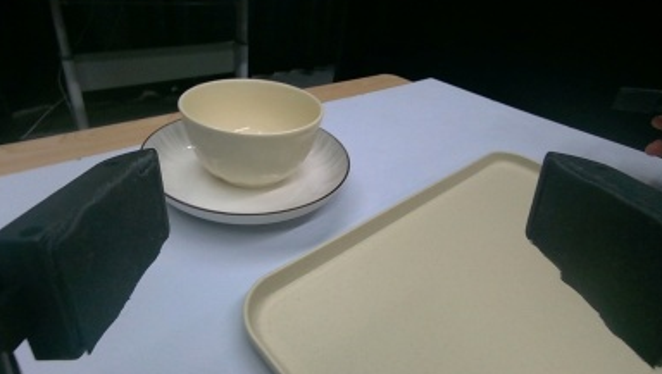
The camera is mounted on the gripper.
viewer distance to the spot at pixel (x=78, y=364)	0.19 m
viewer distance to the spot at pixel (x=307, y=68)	2.73 m
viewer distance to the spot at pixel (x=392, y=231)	0.31 m
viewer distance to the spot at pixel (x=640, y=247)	0.07 m
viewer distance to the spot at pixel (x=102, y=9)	1.69 m
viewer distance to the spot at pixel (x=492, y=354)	0.23 m
